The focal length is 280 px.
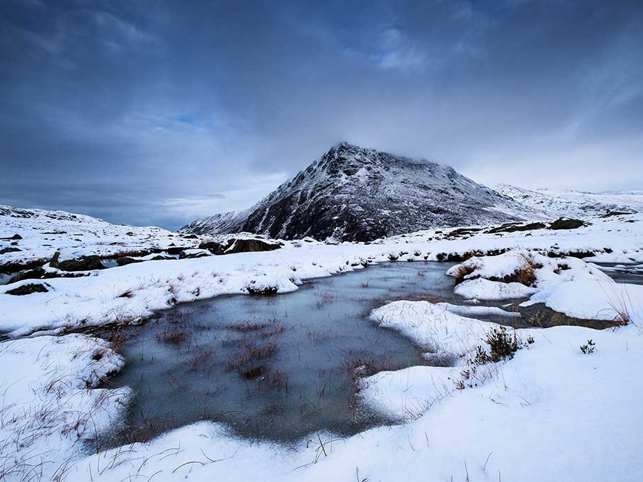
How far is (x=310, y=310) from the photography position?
9.38 metres

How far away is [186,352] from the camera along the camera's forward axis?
6.16m

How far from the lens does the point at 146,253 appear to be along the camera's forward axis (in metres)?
30.8

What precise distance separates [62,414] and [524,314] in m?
9.75

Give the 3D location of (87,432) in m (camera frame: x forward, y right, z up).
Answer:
(3.56, -2.97, -2.44)

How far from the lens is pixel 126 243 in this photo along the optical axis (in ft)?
125

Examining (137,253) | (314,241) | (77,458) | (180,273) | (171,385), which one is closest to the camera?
(77,458)

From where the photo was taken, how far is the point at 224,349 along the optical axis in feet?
20.7

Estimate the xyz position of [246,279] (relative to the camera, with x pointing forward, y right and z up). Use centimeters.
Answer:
(1352, -358, -184)

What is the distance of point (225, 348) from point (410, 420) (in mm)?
4326

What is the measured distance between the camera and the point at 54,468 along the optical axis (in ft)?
9.57

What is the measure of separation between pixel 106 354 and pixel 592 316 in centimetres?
1042

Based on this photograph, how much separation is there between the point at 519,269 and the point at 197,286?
13.8 meters

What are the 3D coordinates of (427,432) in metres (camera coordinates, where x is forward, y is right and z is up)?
(2.95, 1.09, -1.98)

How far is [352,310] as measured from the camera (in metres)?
9.36

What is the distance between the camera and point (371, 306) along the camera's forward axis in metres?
9.73

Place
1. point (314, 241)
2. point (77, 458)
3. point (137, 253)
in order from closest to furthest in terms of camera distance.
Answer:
point (77, 458), point (137, 253), point (314, 241)

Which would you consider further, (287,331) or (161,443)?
(287,331)

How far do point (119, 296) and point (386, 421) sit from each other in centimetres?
1085

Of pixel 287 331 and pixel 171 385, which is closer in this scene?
pixel 171 385

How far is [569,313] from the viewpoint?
23.0 feet

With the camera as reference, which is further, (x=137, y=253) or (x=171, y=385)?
(x=137, y=253)

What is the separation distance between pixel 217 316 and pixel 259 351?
3369mm
